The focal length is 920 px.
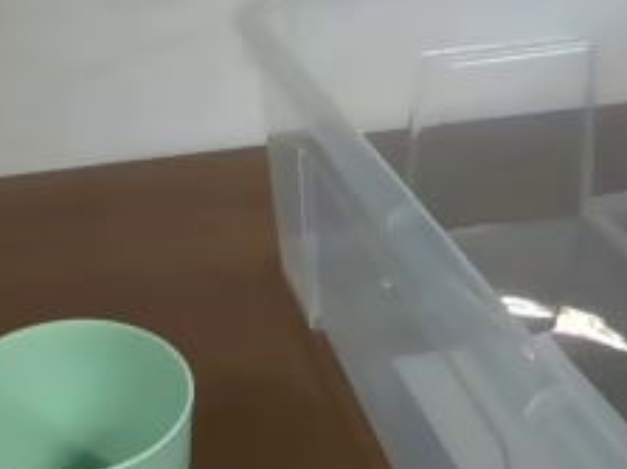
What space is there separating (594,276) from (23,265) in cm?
29.5

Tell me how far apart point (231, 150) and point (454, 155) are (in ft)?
0.704

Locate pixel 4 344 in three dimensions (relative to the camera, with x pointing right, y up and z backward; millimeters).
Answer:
(-99, -35, -281)

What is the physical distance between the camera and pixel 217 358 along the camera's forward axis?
419 mm

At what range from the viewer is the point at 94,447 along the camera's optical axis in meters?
0.312

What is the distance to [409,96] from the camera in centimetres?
44.1

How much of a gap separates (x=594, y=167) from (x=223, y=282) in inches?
7.63

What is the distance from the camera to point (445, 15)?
1.409 feet

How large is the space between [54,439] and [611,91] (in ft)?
1.034

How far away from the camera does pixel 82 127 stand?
608 mm

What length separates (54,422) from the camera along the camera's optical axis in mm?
304

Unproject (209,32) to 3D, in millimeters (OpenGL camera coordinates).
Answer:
(-70, 132, -602)

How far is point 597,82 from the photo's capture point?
46.7cm

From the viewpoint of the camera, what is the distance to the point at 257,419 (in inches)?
14.99

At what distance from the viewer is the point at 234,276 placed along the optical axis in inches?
19.05

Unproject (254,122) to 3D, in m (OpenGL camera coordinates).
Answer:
(-0.043, 0.077, -0.638)

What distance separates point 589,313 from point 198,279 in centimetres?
18.9
